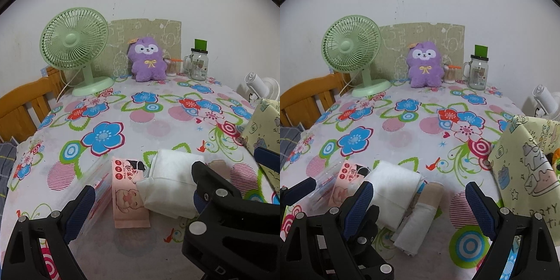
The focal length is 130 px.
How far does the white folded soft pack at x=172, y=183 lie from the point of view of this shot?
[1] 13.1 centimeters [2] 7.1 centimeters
[1] 13.1 centimeters
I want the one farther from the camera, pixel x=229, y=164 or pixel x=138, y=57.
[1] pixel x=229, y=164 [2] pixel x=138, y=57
[2] pixel x=138, y=57
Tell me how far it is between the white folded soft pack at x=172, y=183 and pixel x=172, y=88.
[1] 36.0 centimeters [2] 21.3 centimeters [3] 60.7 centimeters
[1] 36.0 centimeters
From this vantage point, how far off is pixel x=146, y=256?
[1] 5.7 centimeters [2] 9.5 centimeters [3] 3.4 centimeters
[2] 9.5 centimeters
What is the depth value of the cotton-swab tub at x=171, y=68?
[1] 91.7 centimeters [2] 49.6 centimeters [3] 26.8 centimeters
[2] 49.6 centimeters
